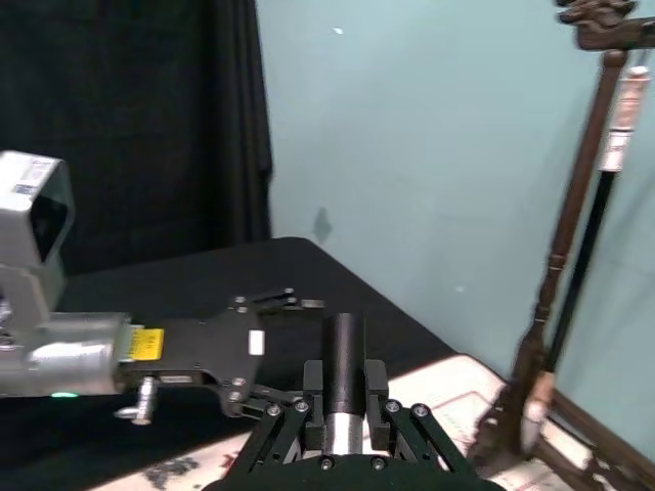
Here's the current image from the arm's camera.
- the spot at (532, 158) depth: 403 millimeters
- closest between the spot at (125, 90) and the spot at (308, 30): the spot at (308, 30)
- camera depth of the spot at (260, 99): 855 millimeters
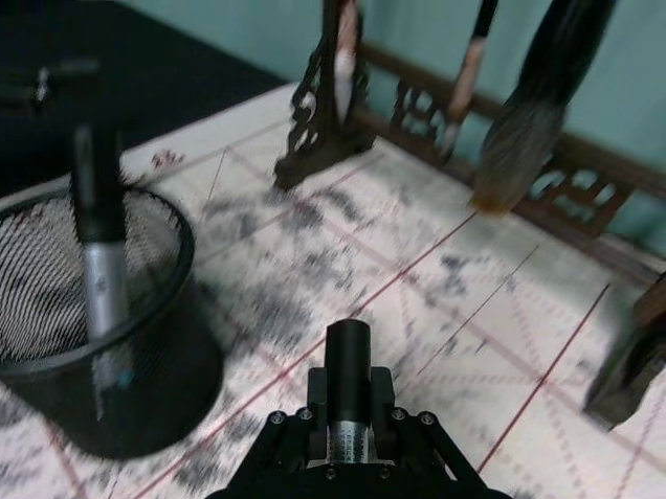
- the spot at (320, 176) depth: 337 millimeters
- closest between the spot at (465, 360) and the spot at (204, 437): the spot at (204, 437)
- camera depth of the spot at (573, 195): 210 millimeters
